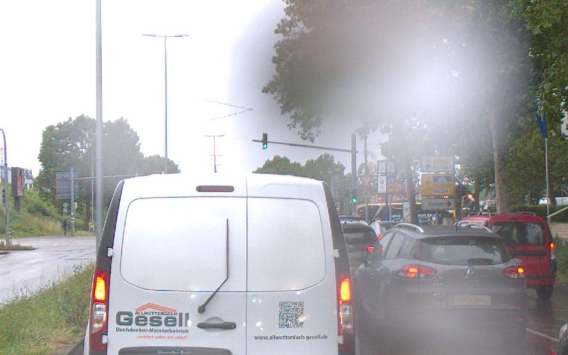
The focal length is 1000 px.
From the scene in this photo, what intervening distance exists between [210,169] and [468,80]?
28695mm

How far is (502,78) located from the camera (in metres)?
34.3

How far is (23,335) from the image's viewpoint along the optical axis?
34.3 ft

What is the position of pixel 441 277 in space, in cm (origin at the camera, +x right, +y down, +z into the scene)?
(188, 114, 1206)

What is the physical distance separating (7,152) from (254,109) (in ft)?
165

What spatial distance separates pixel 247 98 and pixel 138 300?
1329mm

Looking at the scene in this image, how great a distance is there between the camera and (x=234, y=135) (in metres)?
5.99

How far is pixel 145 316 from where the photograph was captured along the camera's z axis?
234 inches

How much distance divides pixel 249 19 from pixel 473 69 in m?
28.9

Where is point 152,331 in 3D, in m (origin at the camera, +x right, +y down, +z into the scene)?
(-0.78, 0.86, 5.87)

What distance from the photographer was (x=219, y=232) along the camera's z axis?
601 cm

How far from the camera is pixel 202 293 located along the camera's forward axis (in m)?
5.96

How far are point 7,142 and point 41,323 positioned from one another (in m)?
44.8

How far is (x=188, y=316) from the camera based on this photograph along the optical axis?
5.92m

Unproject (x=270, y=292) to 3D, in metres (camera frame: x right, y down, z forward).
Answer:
(-0.08, 0.66, 6.01)

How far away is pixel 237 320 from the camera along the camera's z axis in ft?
19.6

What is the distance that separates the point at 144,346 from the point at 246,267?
752 mm

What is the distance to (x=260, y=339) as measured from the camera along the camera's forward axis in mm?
5957
